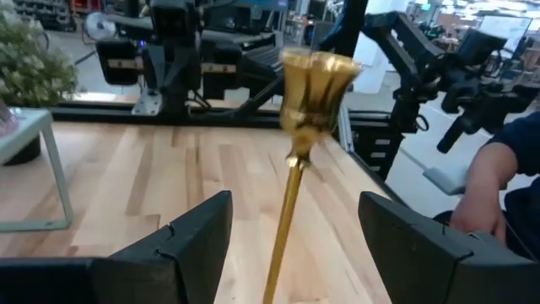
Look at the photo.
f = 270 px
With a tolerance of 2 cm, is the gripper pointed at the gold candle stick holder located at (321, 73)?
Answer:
No.
